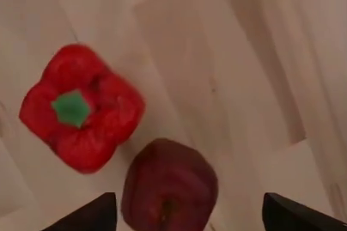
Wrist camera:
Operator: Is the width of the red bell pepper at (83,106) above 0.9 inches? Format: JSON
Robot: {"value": true}
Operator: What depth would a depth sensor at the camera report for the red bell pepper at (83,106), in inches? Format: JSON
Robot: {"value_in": 6.0}
